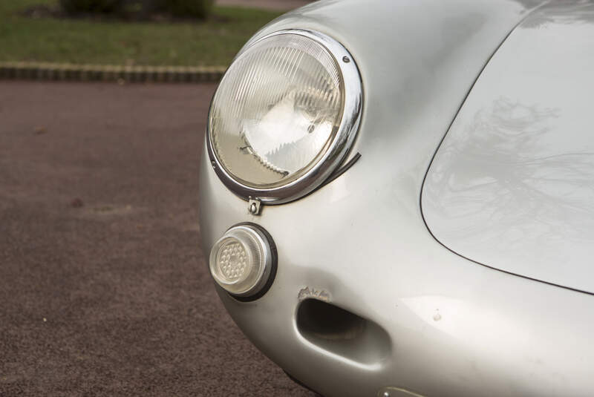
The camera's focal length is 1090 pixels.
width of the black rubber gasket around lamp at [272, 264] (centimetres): 7.3
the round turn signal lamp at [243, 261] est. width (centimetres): 7.7
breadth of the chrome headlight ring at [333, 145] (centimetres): 18.0
